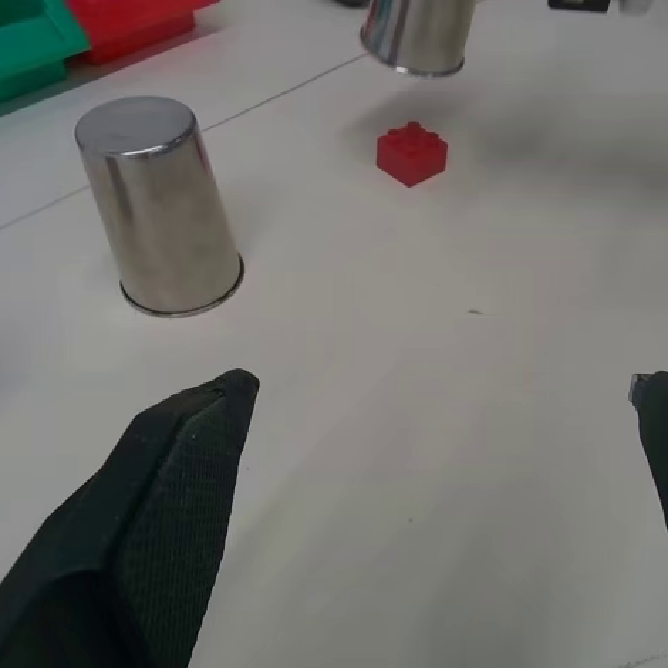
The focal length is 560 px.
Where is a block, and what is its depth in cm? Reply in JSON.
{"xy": [411, 154], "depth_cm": 33.9}
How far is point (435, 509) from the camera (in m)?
0.208
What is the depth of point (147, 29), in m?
0.443
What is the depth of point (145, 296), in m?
0.269
